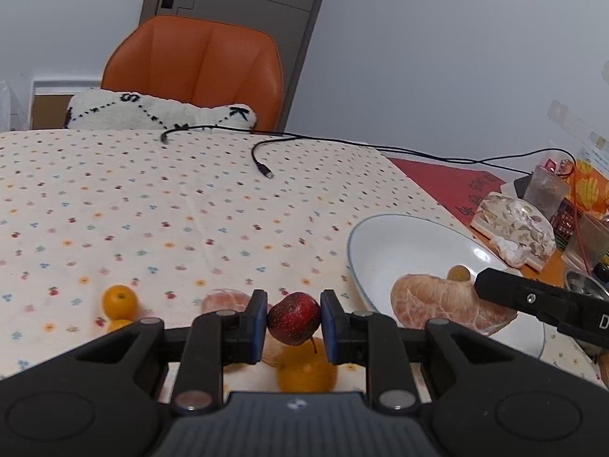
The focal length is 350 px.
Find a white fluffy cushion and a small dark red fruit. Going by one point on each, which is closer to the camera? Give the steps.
White fluffy cushion: pixel (95, 109), depth ≈ 69.0 cm
Small dark red fruit: pixel (295, 317), depth ≈ 13.8 cm
Depths: 13.8 < 69.0
Closer to the camera: small dark red fruit
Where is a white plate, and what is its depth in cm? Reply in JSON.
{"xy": [388, 246], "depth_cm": 33.7}
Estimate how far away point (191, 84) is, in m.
0.862
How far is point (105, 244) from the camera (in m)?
0.255
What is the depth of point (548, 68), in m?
0.709
